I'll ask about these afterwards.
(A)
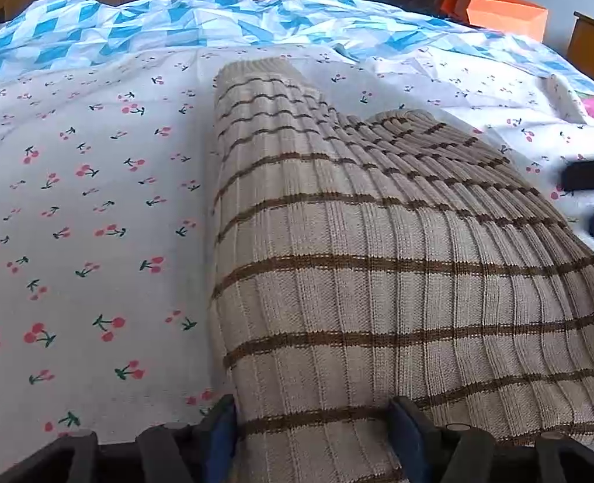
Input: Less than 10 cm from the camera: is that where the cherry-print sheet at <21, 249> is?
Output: Nope
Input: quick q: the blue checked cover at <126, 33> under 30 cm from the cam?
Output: Nope
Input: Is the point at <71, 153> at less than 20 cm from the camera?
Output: Nope
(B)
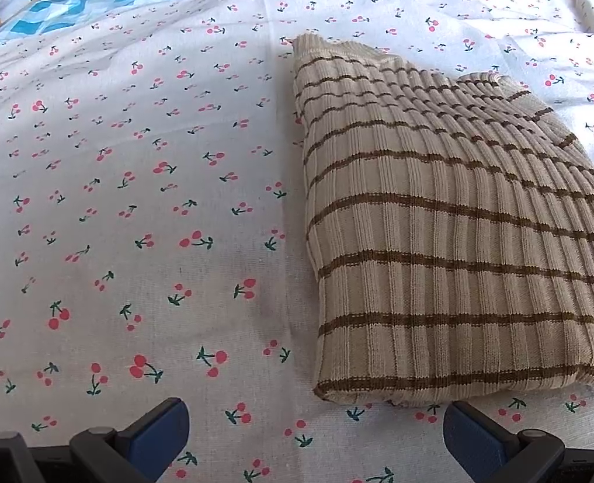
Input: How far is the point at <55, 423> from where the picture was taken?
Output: 18.0 cm
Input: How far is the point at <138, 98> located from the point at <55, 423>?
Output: 30.2 cm
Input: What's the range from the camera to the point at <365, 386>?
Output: 15.6 cm
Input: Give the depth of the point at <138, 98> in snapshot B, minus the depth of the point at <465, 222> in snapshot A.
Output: 19.5 cm
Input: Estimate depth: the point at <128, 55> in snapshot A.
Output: 48.8 cm
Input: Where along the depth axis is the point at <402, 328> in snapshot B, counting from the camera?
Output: 17.2 cm
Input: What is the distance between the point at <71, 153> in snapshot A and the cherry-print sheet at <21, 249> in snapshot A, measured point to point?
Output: 11.0 cm
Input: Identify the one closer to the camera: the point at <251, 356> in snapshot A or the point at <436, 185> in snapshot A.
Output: The point at <251, 356> in snapshot A
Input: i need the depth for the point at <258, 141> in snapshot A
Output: 20.8 cm
